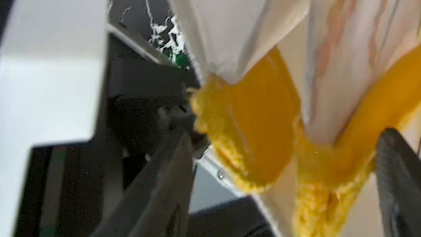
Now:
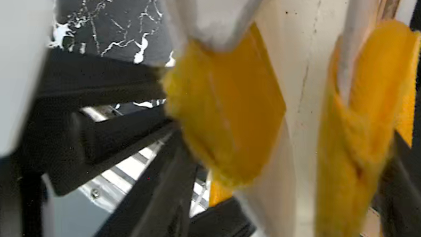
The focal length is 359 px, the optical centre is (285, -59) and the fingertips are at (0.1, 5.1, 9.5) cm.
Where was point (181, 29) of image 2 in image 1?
[202, 64]
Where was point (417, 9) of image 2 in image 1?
out of view
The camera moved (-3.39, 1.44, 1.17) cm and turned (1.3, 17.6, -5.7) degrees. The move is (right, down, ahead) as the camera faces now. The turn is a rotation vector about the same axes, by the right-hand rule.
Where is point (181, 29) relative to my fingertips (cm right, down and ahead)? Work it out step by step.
In image 1: (202, 64)
Lens distortion: small
With the camera's turn undone = (202, 64) rotated by (-1.3, -17.6, 5.7) degrees = (56, 75)
Shift in x = 56 − 181 = -125 px
Pixels from centre = 56 − 285 = -229 px
Depth = (focal length × move right − pixels from centre × move ahead) / shift = (359 × (-3.39) − (-229) × 1.17) / (-125) = (-1217.01 − (-267.93)) / (-125) = -949.08 / (-125) = 7.6 cm
Right of the camera ≈ -2.2 cm
Down from the camera ≈ 1.7 cm
Offset = (right, down, depth) − fingertips = (-2.2, 1.7, 7.6) − (0.1, 5.1, 9.5) = (-2.3, -3.4, -1.9) cm
Would the fingertips close on that exact spot? no
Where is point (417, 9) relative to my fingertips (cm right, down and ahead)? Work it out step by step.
In image 1: out of view, so can't triangulate
Estimated depth ≈ 29.8 cm
Right of the camera ≈ 11.0 cm
Down from the camera ≈ 5.3 cm
Offset = (right, down, depth) − fingertips = (11.0, 5.3, 29.8) − (0.1, 5.1, 9.5) = (10.9, 0.2, 20.3) cm
Would the fingertips close on that exact spot? no
